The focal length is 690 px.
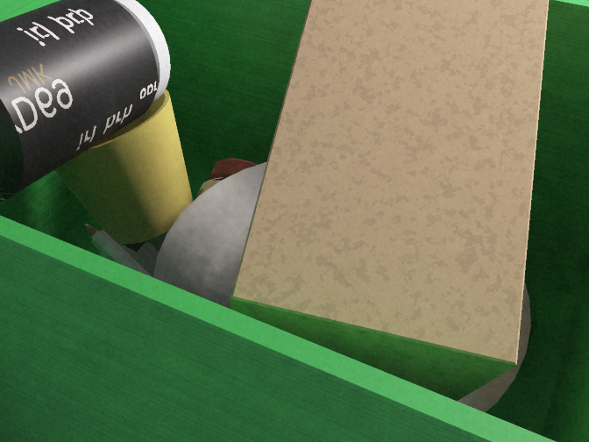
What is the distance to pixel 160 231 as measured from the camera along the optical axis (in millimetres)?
447

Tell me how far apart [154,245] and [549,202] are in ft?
0.915

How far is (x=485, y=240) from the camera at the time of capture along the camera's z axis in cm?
26.2

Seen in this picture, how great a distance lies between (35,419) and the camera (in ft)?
1.173

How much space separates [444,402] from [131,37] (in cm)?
27.7

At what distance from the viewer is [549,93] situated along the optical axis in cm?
43.6

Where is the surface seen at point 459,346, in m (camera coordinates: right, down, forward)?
(0.058, 0.044, 0.245)

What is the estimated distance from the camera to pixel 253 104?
1.801 feet

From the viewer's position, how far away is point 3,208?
0.483m

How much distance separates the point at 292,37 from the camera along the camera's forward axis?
494 millimetres

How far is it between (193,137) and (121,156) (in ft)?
0.660

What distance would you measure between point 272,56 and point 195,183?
152 mm

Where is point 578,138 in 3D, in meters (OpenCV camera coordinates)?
(0.181, -0.053, 0.446)

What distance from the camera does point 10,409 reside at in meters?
0.365

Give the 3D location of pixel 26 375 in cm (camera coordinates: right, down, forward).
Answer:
(-12.8, 7.4, 32.5)

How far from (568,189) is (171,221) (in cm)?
26.7

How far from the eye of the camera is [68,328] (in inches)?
10.71
